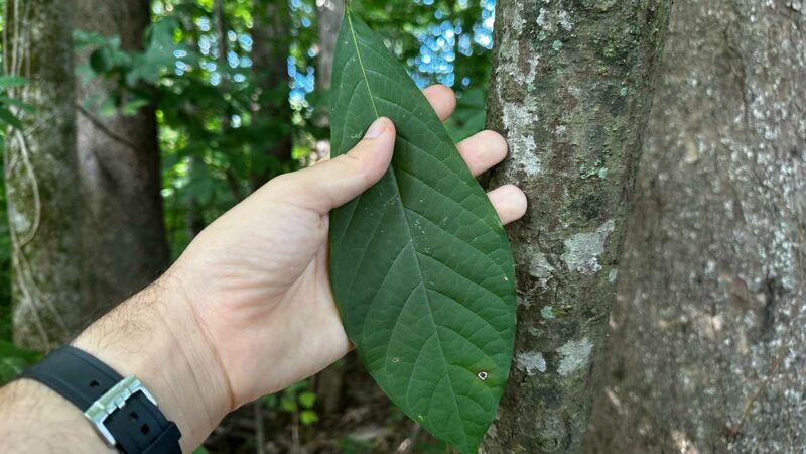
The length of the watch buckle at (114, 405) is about 1.0in.
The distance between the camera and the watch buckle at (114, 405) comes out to 11.6in.
